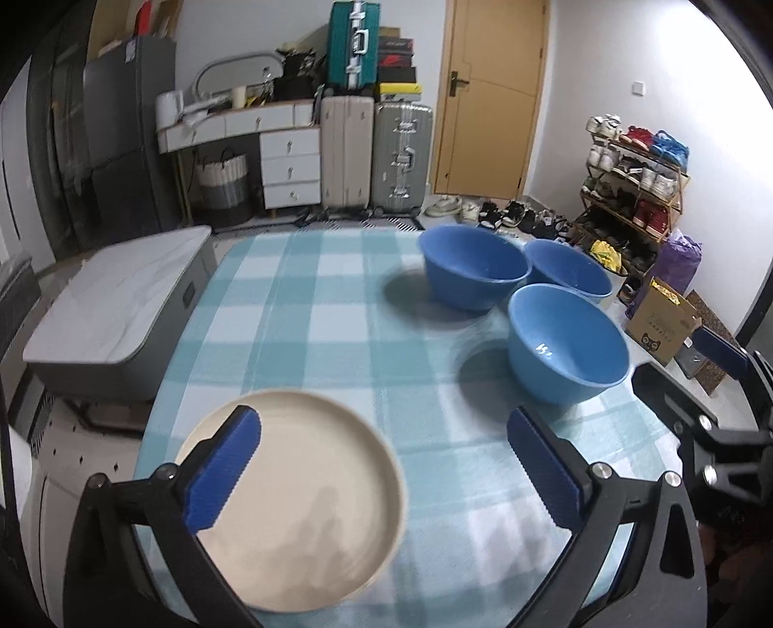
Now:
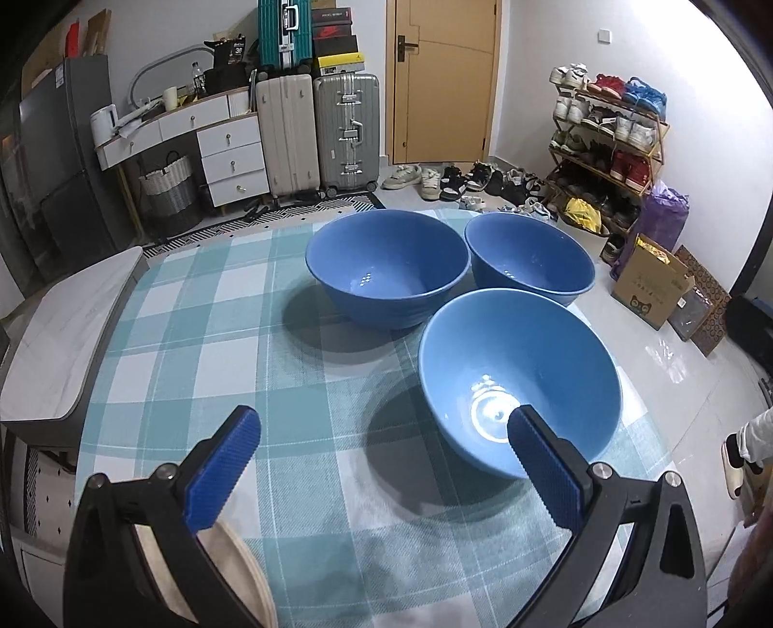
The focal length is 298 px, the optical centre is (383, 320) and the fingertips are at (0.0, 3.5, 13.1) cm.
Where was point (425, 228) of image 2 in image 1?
[491, 240]
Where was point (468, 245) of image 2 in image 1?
[528, 256]
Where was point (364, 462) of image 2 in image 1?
[458, 393]
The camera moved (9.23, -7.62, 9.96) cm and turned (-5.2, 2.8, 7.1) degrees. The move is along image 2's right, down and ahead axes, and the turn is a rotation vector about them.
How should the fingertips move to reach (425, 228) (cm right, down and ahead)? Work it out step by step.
In image 1: (491, 240)
Lens distortion: too large to triangulate
Estimated depth: about 34.4 cm
Right of the camera: about 5.1 cm
Down from the camera: about -11.1 cm
From the fingertips = (right, down, depth) - fingertips = (5.1, -11.1, 34.4) - (0.0, 3.5, 13.1) = (5.1, -14.6, 21.3) cm
Would closing now pinch that exact spot? no
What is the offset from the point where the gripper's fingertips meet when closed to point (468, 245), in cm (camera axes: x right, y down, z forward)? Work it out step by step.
In image 1: (528, 256)
Lens distortion: too large to triangulate
Estimated depth: about 29.1 cm
Right of the camera: about 8.8 cm
Down from the camera: about -7.8 cm
From the fingertips = (right, down, depth) - fingertips = (8.8, -7.8, 29.1) - (0.0, 3.5, 13.1) = (8.8, -11.3, 16.0) cm
Would closing now pinch that exact spot? no
